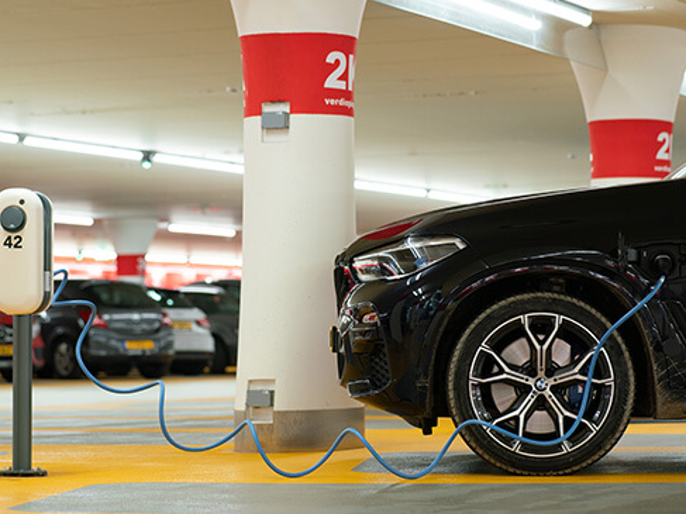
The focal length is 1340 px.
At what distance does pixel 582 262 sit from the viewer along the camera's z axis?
5616 mm

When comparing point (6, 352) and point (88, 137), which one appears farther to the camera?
point (88, 137)

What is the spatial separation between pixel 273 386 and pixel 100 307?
11431mm

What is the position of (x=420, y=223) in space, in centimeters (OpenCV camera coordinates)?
(34, -15, 594)

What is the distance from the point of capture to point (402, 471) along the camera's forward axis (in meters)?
6.05

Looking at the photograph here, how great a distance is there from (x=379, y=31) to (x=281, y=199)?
24.9ft

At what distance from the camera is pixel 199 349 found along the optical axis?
19655mm

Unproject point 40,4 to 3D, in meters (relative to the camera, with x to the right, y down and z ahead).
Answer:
(-3.05, -2.54, 13.58)

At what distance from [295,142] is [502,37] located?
7.14m

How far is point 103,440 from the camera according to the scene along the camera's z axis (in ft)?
27.6

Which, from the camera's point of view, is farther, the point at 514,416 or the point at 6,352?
the point at 6,352

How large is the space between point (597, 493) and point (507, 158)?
72.5 feet

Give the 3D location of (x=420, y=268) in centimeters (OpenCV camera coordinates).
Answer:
(34, 5, 581)

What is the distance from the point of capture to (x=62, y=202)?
3332cm

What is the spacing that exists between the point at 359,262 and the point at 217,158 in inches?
793

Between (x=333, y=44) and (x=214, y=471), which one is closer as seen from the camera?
(x=214, y=471)

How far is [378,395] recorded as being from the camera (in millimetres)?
5858

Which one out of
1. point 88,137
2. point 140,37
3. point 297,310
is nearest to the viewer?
point 297,310

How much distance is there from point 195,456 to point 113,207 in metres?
28.6

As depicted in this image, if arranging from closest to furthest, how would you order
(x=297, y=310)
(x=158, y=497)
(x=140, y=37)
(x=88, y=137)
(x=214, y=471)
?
(x=158, y=497)
(x=214, y=471)
(x=297, y=310)
(x=140, y=37)
(x=88, y=137)

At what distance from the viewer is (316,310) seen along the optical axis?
7.50 m

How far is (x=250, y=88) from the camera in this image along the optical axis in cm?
765

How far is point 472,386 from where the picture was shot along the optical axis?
567 cm
